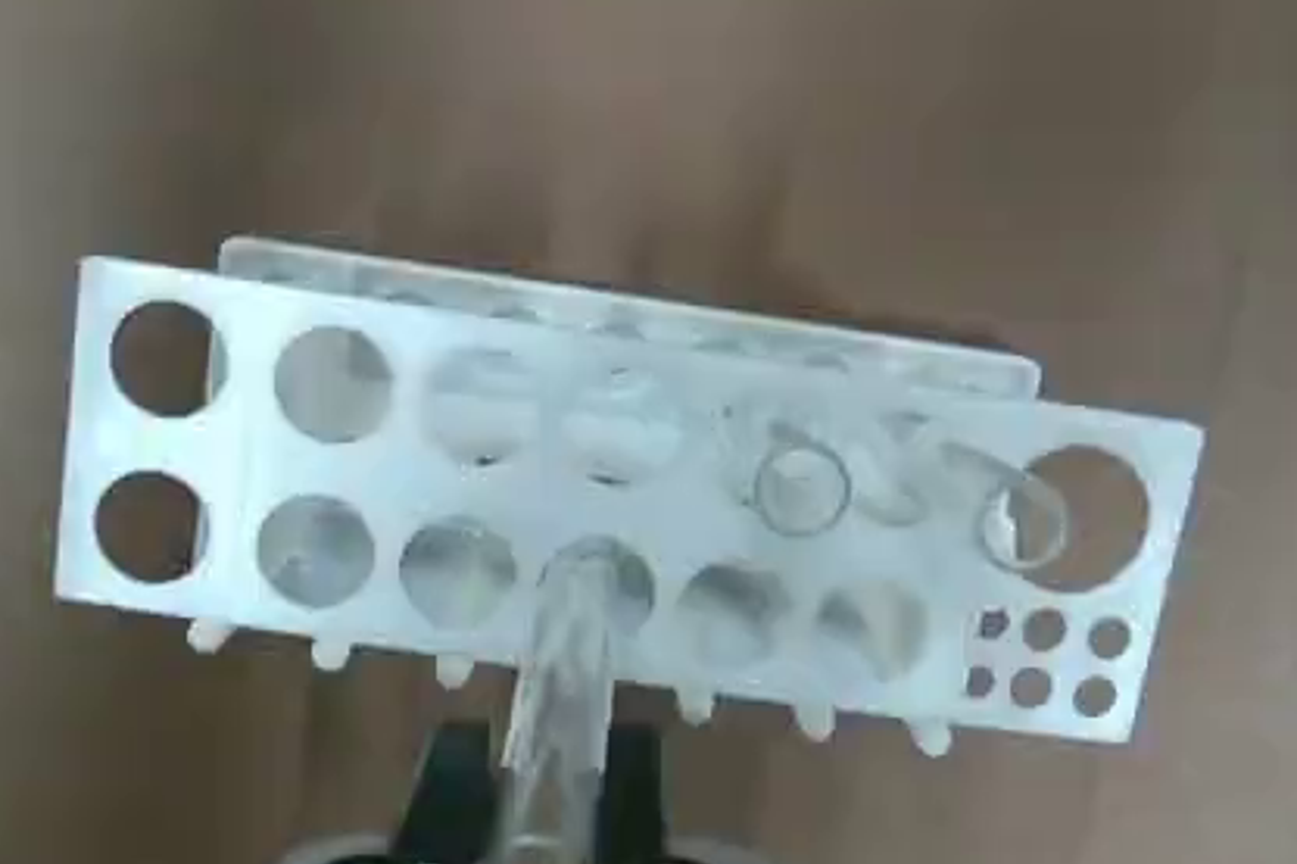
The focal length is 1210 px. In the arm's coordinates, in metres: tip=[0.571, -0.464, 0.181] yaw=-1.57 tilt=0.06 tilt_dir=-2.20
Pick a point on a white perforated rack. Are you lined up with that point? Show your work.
White perforated rack: at (394, 460)
Where the gripper would land: (552, 789)
Offset right in the image ≈ -0.032 m
Offset up in the image ≈ 0.026 m
Image right, in the arm's axes = (cos(yaw), sin(yaw)) = (cos(-1.57), sin(-1.57)) = (0.001, -1.000)
Image up, in the arm's axes = (-sin(yaw), cos(yaw)) = (1.000, 0.001)
Move = offset right × image right + offset up × image up = -0.032 × (0.001, -1.000) + 0.026 × (1.000, 0.001) = (0.026, 0.032) m
New position = tip + move = (0.571, -0.464) + (0.026, 0.032) = (0.597, -0.432) m
Length of the move = √(0.026² + 0.032²) = 0.041 m
Lined up (within 0.02 m)? 0.041 ≥ 0.02, so no
